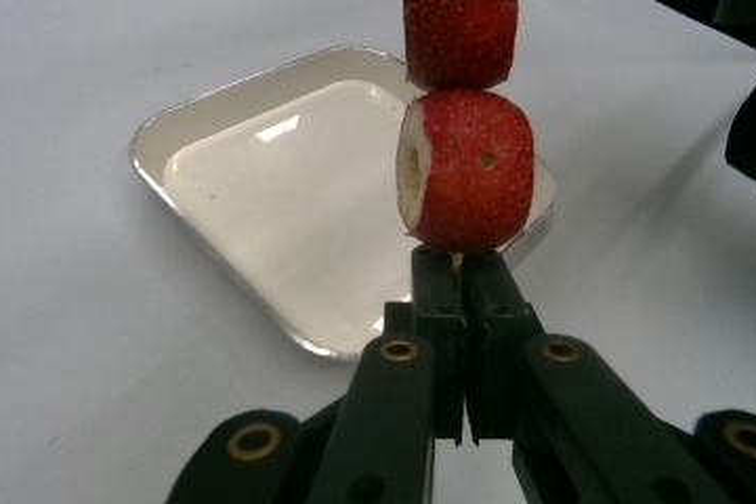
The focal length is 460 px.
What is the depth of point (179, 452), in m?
0.140
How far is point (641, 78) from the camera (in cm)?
33.4
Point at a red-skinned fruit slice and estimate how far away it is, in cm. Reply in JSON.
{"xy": [465, 152], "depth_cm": 7.9}
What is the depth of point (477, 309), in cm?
8.1
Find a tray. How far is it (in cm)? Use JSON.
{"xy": [265, 158], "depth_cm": 21.6}
